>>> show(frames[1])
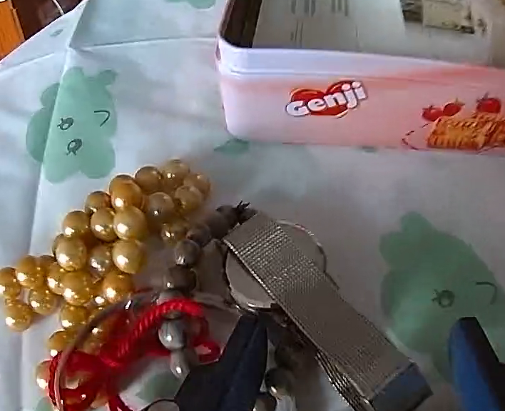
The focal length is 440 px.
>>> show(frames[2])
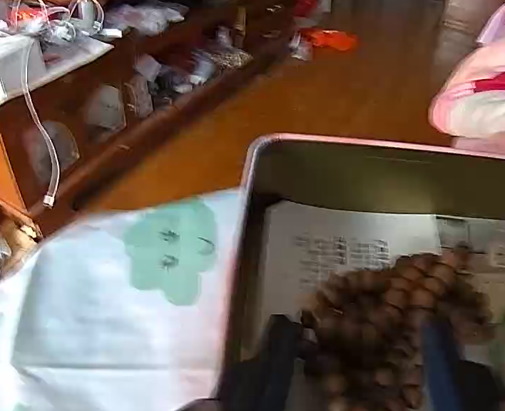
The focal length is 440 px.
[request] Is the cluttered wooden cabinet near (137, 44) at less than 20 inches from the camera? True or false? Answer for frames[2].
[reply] false
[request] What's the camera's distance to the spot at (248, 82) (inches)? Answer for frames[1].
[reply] roughly 6.1 inches
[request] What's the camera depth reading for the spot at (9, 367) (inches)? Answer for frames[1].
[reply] roughly 5.1 inches
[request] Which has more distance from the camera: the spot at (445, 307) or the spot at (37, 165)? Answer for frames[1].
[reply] the spot at (37, 165)
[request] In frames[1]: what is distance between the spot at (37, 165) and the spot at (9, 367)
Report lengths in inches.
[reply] roughly 3.3 inches
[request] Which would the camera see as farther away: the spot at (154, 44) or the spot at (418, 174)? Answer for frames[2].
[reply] the spot at (154, 44)
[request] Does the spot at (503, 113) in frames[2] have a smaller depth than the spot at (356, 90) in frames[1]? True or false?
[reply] false
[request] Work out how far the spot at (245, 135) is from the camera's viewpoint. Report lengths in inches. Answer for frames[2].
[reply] roughly 56.1 inches
